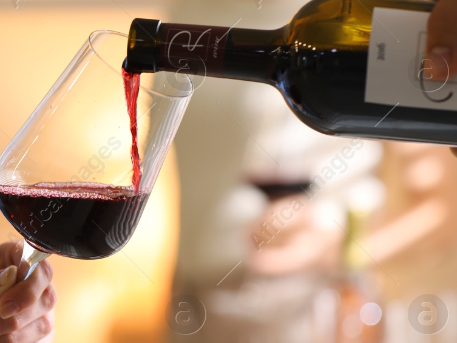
approx. length of the bottle neck at (206, 49): 8 cm
3D distance between the bottle neck at (206, 49) and the red wine in glass at (73, 215): 12 cm
breadth of the bottle neck at (206, 49): 3 cm
